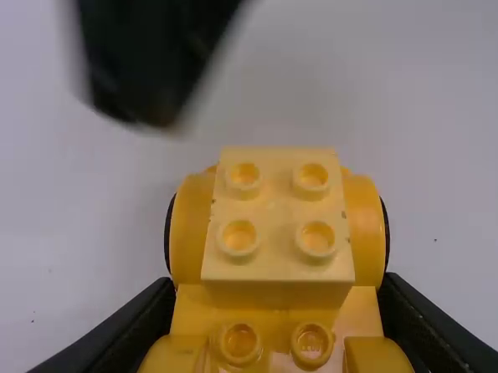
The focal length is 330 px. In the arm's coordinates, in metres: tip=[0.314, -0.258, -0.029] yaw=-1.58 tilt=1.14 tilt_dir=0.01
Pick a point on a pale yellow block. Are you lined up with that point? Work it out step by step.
Pale yellow block: pixel (276, 223)
Going straight down, the gripper lands at: (276, 293)
Gap right in the image ≈ 0.001 m
Gap up in the image ≈ 0.002 m
Image right, in the arm's axes = (cos(yaw), sin(yaw)) = (cos(-1.58), sin(-1.58)) = (-0.009, -1.000)
Image up, in the arm's axes = (-sin(yaw), cos(yaw)) = (1.000, -0.009)
Move = gap right × image right + gap up × image up = 0.001 × (-0.009, -1.000) + 0.002 × (1.000, -0.009) = (0.002, -0.001) m
Goal = tip + move = (0.314, -0.258) + (0.002, -0.001) = (0.316, -0.259) m
Length of the move = √(0.002² + (-0.001)²) = 0.002 m
Lined up (within 0.02 m)? 0.002 < 0.02, so yes
